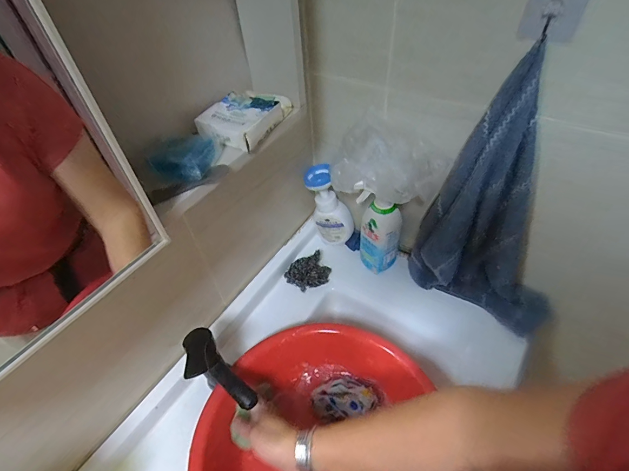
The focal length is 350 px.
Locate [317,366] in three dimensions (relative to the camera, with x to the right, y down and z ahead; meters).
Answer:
(0.005, 0.240, 0.630)

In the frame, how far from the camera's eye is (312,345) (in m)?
0.613

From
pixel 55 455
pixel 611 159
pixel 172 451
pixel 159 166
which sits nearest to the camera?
pixel 159 166

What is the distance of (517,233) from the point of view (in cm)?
55.3

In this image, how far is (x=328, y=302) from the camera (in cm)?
70.4

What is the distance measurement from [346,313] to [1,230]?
0.606 m

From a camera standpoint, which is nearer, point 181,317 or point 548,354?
point 181,317

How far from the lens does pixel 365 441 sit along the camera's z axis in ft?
1.330

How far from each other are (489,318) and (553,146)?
0.328 m

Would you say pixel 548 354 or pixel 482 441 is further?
pixel 548 354

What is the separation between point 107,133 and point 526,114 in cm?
45.4

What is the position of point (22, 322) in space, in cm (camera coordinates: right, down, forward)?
(-56.8, 17.0, 67.1)

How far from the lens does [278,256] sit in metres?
0.735

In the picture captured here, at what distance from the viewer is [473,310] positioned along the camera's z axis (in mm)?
646

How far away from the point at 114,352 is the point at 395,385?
0.441 metres

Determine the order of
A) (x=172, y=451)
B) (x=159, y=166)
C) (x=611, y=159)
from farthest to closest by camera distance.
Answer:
(x=172, y=451) > (x=611, y=159) > (x=159, y=166)

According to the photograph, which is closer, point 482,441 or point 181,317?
point 482,441

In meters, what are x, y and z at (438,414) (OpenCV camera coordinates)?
(0.137, 0.198, 0.381)

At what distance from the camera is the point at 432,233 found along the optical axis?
1.932 ft

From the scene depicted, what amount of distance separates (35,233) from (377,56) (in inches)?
24.92

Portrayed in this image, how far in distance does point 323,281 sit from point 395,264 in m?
0.157

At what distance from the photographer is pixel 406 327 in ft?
2.156

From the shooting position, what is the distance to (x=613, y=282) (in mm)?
523
